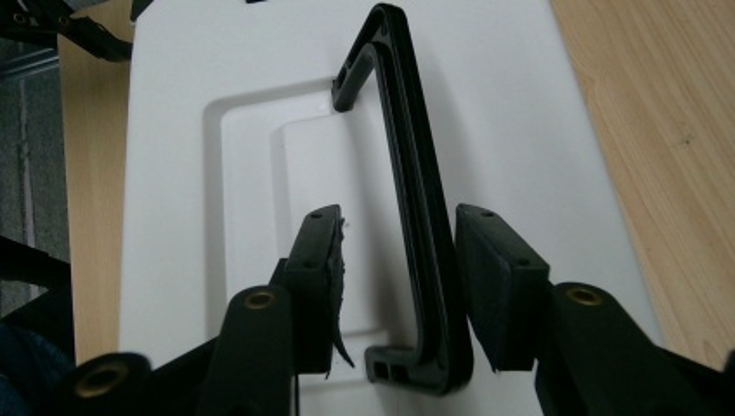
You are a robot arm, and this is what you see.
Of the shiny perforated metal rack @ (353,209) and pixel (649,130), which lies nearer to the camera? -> Not in the image
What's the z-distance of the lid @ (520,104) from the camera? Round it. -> Approximately 17 centimetres
